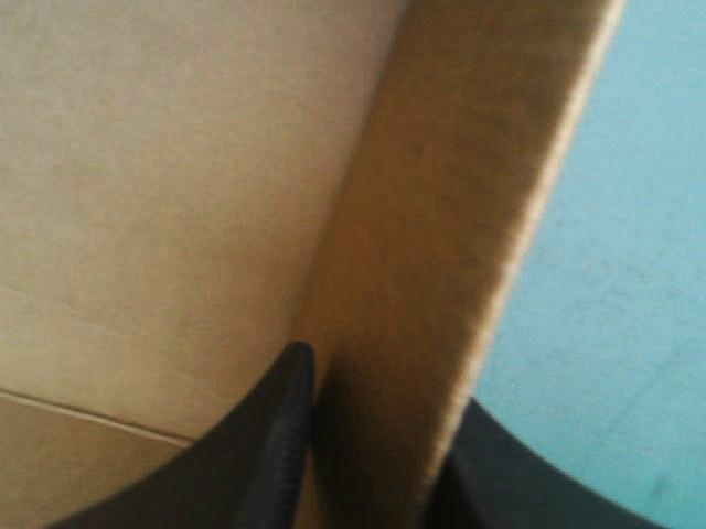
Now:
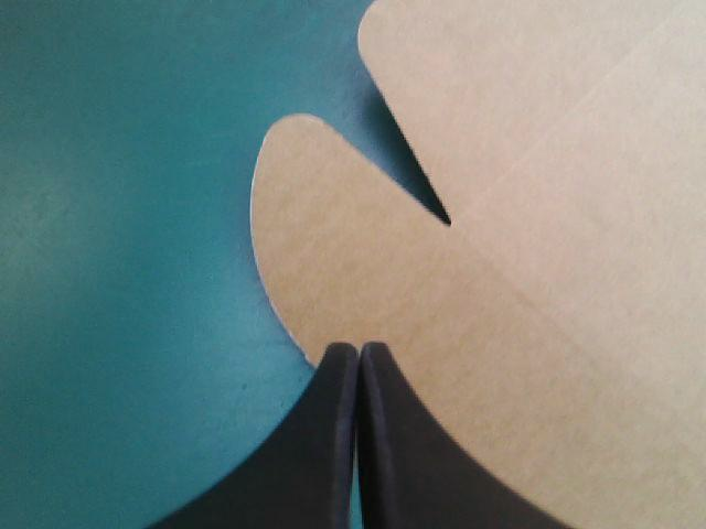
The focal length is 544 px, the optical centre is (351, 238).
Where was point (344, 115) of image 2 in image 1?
out of view
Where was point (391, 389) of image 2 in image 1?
on the gripper
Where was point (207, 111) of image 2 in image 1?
out of view
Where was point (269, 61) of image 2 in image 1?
out of view
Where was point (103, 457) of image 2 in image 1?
out of view
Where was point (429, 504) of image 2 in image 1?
on the gripper
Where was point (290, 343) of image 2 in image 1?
out of view
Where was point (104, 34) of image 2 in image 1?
out of view
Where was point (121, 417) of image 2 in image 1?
out of view
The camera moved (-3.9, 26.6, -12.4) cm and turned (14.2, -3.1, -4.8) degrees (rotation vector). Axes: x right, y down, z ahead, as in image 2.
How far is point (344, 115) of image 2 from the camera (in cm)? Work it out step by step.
Match in image 1: out of view, so can't triangulate
Depth by eye: about 29.6 cm
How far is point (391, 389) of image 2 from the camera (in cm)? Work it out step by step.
Match in image 1: it moves with the camera, so can't triangulate
Depth by eye: about 9.6 cm
